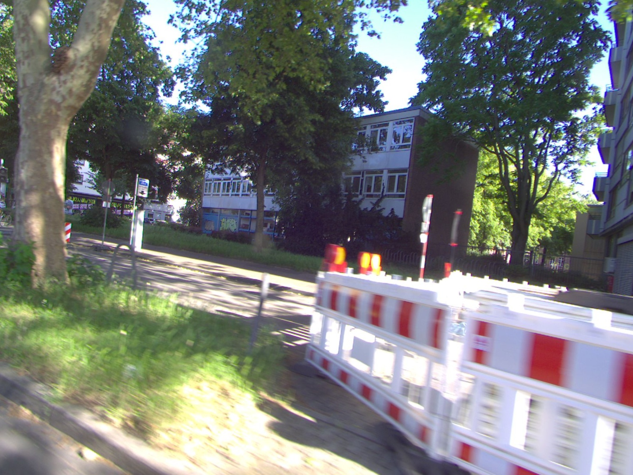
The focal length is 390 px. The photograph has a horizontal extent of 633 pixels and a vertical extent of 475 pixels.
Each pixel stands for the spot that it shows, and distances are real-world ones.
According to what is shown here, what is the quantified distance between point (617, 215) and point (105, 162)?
31123mm

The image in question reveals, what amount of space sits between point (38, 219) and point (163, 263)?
32.3 feet

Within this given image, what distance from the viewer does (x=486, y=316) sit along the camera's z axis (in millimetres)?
2404

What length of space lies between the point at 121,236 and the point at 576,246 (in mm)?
58237

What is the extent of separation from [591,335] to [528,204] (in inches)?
1292

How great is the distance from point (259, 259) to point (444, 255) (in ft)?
51.7

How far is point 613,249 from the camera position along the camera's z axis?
21696 mm

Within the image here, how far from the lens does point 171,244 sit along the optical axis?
20.0m

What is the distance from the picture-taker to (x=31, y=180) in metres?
5.14

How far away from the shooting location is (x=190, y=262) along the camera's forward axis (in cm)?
1539

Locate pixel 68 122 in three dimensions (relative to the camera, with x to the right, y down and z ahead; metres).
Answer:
(-3.44, -1.53, 5.39)

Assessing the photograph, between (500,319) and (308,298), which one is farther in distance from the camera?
(308,298)

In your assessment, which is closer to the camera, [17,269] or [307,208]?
[17,269]

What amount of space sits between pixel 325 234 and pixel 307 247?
6.51ft

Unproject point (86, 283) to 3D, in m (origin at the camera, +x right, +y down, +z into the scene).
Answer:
(-3.30, 0.64, 5.52)

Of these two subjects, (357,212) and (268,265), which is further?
(357,212)

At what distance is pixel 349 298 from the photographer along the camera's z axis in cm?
371

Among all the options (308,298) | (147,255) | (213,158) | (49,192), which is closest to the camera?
(49,192)

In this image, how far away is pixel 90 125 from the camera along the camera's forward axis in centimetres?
2501

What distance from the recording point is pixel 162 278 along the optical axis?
10.9 m

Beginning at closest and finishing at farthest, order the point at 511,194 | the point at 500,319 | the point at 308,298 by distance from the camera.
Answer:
the point at 500,319, the point at 308,298, the point at 511,194

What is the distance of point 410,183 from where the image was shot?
29855 millimetres

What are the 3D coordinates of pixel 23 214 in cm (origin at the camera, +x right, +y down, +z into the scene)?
(-387, -29, 509)
